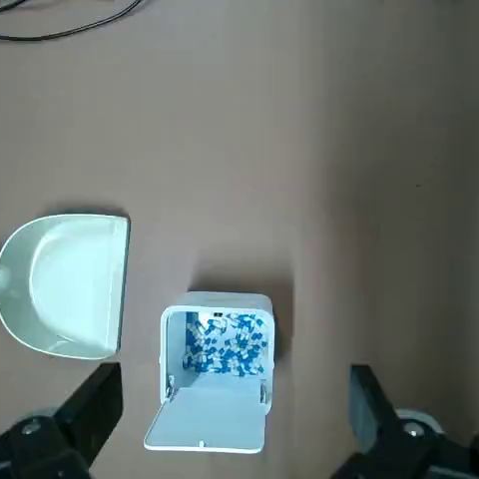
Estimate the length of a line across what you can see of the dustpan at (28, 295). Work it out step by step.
Actual span ≈ 18.9 cm
Endpoints: (24, 343), (36, 220)
Span in the image = sqrt((36 - 24)^2 + (343 - 220)^2) = 124 px
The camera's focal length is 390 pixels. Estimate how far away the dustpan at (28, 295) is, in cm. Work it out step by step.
Distance from the camera = focal length * actual span / span in the image = 390 * 18.9 / 124 = 59.4 cm
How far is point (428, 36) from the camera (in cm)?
57.5
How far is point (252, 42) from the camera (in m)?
0.583
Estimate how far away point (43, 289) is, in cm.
62.5
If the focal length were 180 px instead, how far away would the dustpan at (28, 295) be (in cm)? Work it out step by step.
Distance from the camera = focal length * actual span / span in the image = 180 * 18.9 / 124 = 27.4 cm
